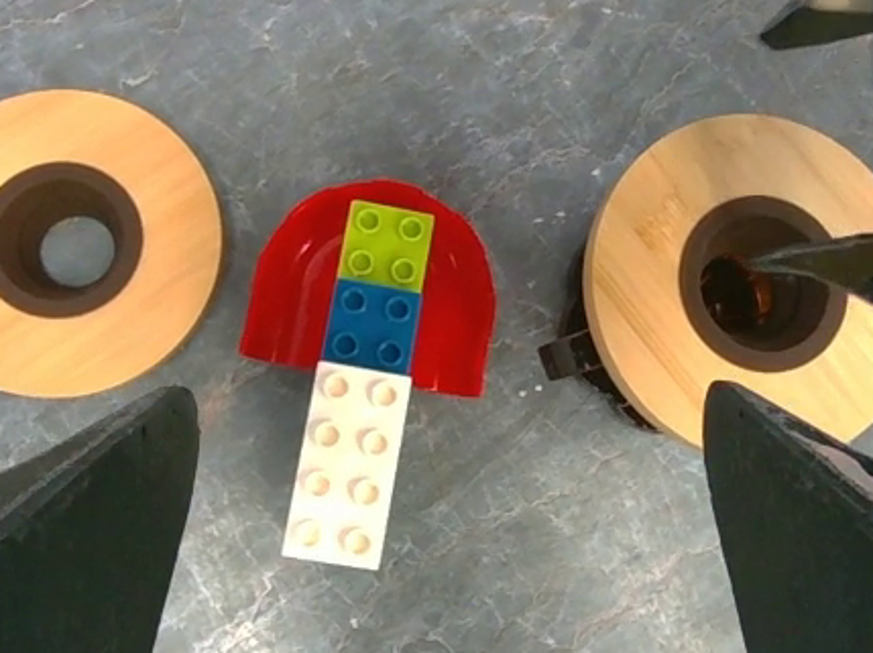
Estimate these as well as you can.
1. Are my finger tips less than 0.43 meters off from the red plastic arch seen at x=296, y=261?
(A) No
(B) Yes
B
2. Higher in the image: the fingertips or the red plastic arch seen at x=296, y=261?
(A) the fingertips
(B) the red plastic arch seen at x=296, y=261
B
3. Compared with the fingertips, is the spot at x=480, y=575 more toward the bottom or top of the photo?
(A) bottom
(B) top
A
